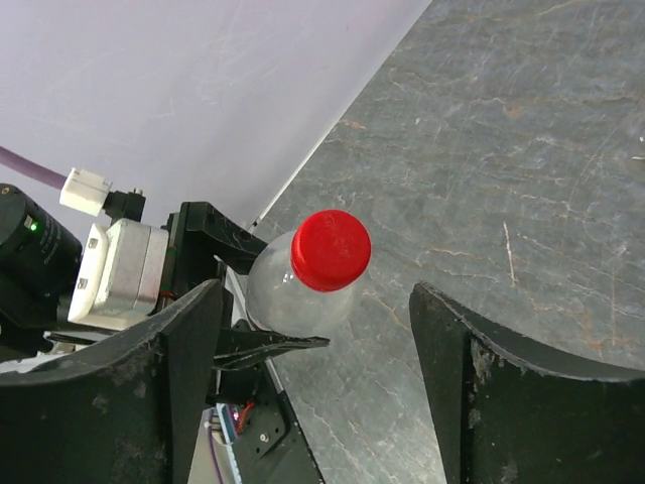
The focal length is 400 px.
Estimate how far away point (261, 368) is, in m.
0.546
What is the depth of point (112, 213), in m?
0.194
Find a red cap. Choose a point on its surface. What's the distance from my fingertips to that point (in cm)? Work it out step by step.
Where the fingertips would meet: at (315, 290), depth ≈ 14.9 cm
Red cap: at (331, 249), depth ≈ 15.8 cm
Forward = object depth - fingertip depth = 15.8 - 14.9 = 0.9 cm
Right of the fingertips ≈ 0.6 cm
Down from the fingertips ≈ -1.5 cm
Straight-line distance = √(forward² + right² + down²) = √(0.9² + 0.6² + (-1.5)²) = 1.8 cm
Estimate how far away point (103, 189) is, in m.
0.191
